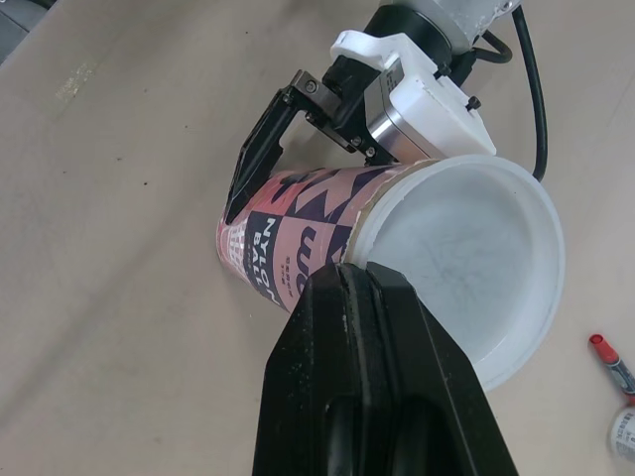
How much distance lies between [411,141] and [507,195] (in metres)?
0.040

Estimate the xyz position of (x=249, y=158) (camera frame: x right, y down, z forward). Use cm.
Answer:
(-3.2, -3.7, 17.9)

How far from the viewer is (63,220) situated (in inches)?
8.15

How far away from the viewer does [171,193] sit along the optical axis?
8.87 inches

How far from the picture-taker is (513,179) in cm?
11.0

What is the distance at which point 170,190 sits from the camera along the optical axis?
225 mm

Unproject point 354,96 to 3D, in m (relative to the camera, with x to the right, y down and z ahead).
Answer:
(0.015, -0.062, 0.169)

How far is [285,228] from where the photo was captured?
0.136m

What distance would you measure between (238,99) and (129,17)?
0.071 metres

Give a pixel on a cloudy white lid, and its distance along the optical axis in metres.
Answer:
[466,257], 0.119 metres

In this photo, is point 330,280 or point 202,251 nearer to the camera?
point 330,280

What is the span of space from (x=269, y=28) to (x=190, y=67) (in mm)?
56

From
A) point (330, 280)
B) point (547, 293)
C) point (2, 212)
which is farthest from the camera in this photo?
point (2, 212)

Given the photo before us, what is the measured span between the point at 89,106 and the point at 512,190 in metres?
0.213

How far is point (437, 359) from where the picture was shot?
0.207 ft

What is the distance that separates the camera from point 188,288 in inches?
9.20

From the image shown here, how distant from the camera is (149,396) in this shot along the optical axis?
232 mm

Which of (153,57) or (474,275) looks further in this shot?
(153,57)
